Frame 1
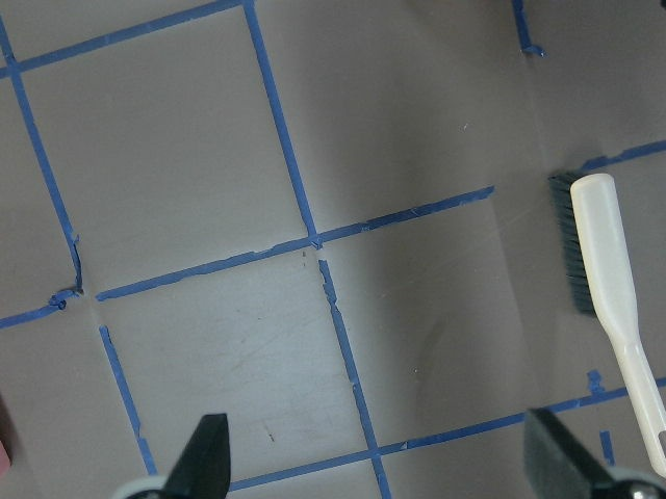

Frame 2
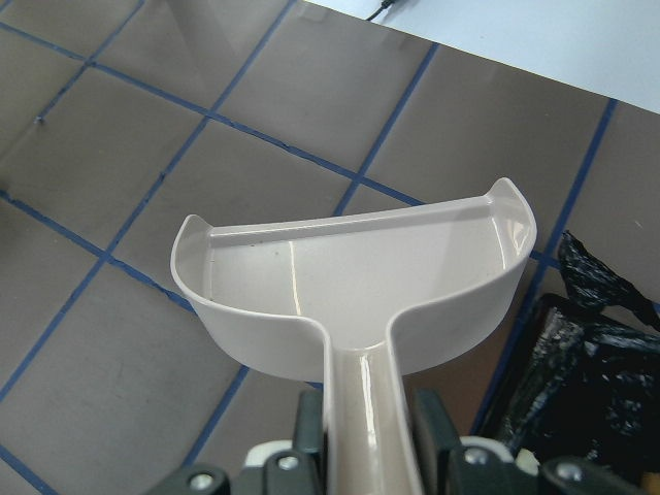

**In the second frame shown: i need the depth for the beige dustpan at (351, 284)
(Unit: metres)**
0.256 meters

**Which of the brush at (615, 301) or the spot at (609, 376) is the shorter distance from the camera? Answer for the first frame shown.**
the brush at (615, 301)

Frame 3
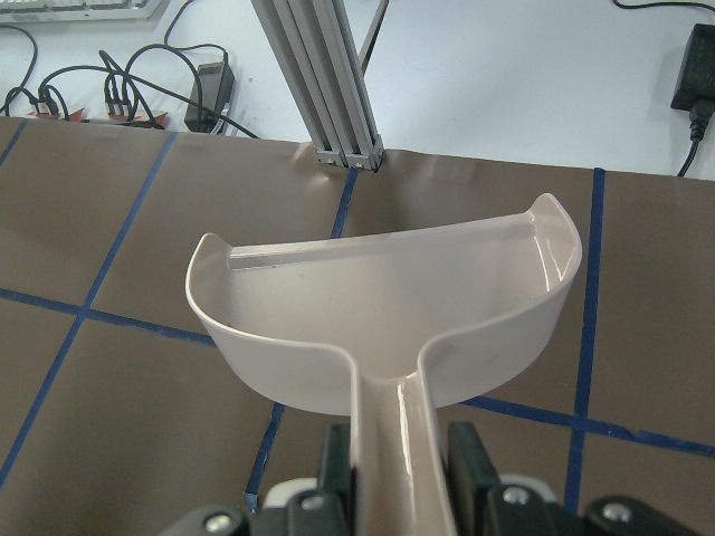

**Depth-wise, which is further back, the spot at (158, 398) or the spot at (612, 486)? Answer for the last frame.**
the spot at (158, 398)

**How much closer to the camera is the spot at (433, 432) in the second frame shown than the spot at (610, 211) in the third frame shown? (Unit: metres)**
0.346 meters

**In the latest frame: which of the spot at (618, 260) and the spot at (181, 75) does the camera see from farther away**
the spot at (181, 75)

